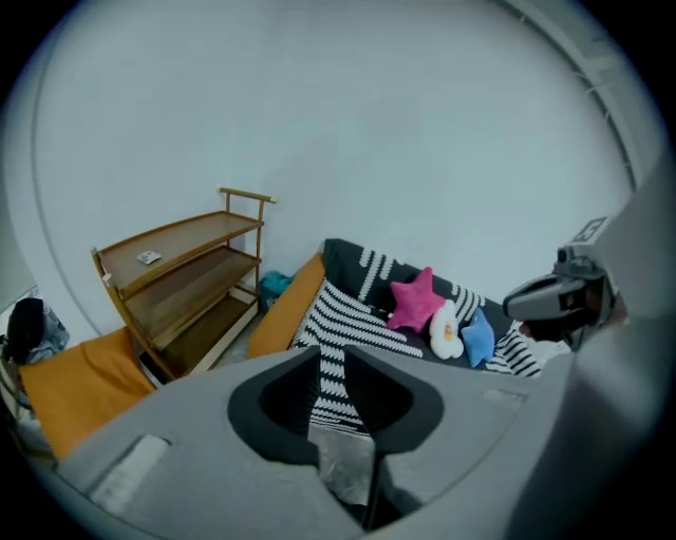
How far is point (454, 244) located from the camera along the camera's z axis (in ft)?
2.465

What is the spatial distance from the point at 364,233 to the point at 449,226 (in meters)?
0.447

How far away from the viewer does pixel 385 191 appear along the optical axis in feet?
2.250

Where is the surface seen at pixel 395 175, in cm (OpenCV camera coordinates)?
(26.3, -42.1, 63.8)

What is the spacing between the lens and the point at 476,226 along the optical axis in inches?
26.41

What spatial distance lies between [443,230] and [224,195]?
48.60 inches

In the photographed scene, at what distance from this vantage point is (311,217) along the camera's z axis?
2.679ft

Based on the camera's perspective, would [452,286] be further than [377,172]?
Yes

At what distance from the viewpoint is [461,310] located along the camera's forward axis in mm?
836

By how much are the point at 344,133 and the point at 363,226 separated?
0.447m

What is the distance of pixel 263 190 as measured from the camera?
76.8cm

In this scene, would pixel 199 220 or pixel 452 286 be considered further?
pixel 452 286

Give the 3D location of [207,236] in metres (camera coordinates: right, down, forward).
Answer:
(-0.535, -0.130, 0.545)

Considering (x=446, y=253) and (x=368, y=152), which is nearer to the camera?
(x=368, y=152)

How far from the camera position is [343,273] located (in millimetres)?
854

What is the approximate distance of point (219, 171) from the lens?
2.181 ft

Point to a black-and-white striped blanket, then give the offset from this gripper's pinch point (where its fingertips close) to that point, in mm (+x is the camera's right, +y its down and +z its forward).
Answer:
[338, 316], offset (-3, 182, 637)

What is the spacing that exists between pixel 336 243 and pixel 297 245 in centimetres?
25.5
